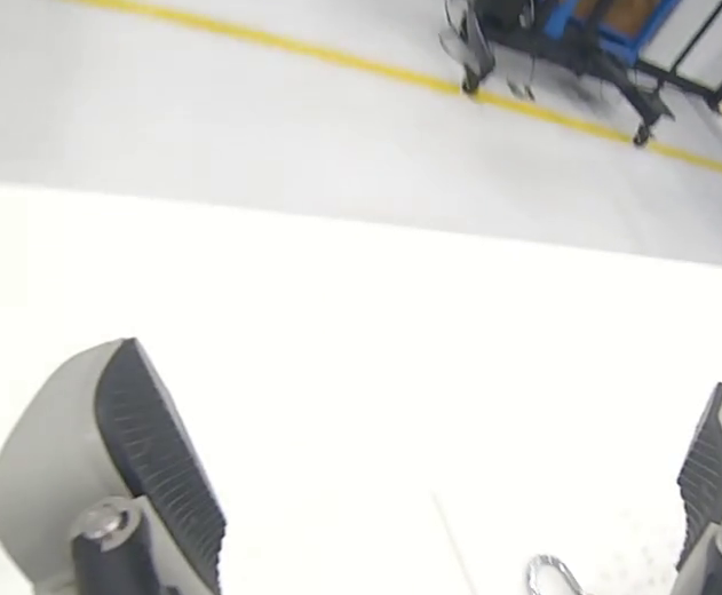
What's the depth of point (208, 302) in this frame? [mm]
394
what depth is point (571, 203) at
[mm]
1960
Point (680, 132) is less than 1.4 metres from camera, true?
no
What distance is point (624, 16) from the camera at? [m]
2.719
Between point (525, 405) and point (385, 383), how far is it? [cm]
12.2
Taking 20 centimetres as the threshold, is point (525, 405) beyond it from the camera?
yes
